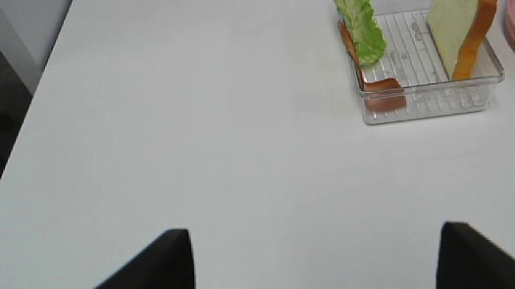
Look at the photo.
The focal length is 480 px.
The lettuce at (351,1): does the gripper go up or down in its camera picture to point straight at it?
up
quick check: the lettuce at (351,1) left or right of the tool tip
right
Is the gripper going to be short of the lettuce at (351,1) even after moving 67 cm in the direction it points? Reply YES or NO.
NO
